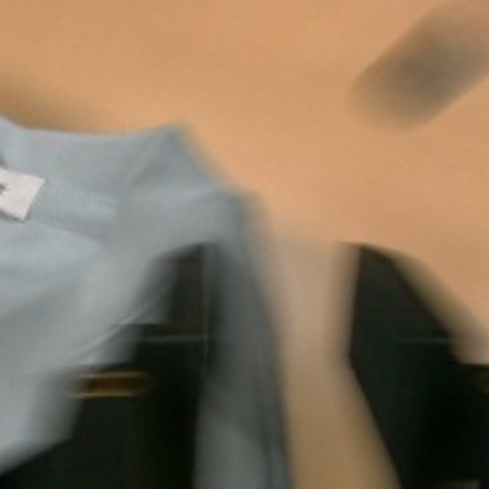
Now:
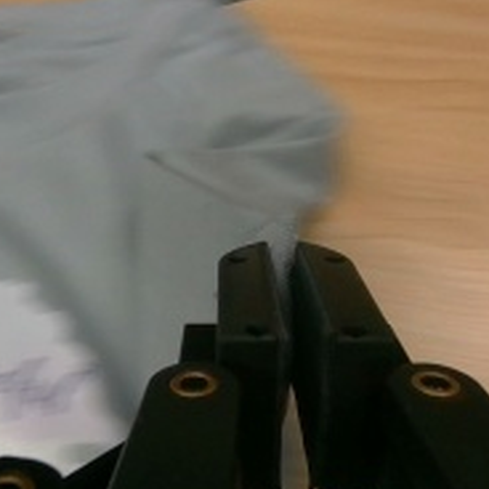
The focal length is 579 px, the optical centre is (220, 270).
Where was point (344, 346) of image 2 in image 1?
on the gripper
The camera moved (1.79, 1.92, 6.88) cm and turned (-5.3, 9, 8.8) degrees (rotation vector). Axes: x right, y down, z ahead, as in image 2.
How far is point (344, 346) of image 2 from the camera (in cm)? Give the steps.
Match in image 1: it moves with the camera, so can't triangulate
Depth by eye ≈ 7.8 cm
